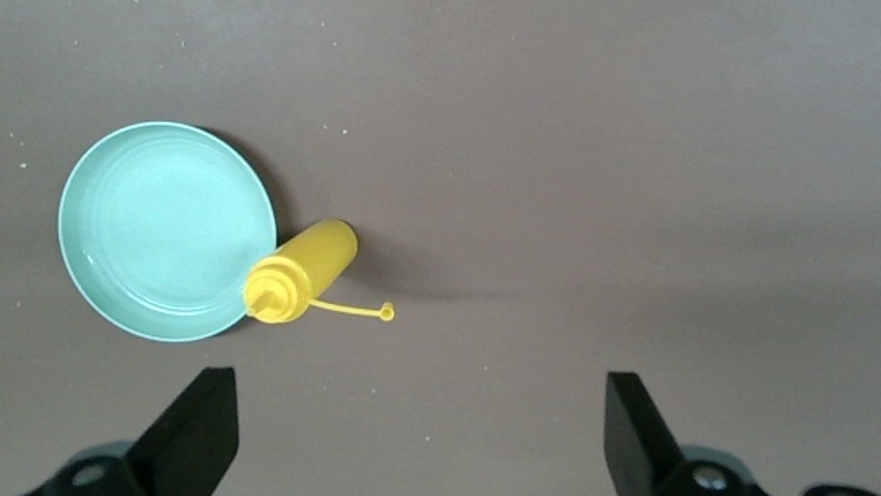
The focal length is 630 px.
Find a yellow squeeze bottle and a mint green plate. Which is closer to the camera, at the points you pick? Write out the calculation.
Yellow squeeze bottle: pixel (286, 283), depth ≈ 41.5 cm
Mint green plate: pixel (166, 223), depth ≈ 56.8 cm
Compare the depths: 41.5 < 56.8
Closer: yellow squeeze bottle
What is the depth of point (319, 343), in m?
0.579
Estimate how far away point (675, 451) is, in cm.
11.4
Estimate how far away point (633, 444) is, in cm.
12.2
